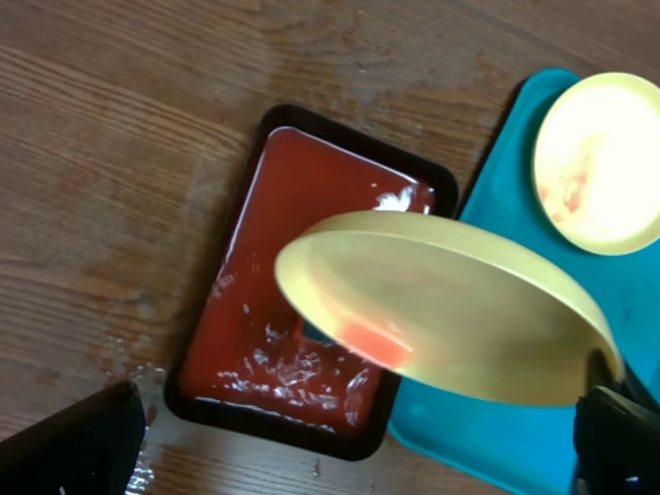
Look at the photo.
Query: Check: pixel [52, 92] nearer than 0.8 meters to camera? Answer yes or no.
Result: Yes
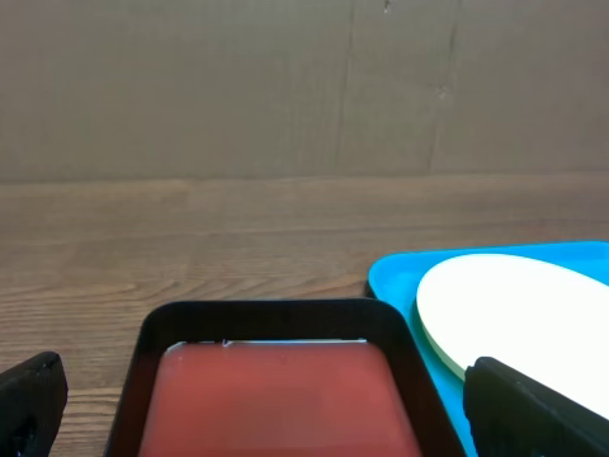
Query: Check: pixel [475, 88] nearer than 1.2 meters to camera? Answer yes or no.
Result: Yes
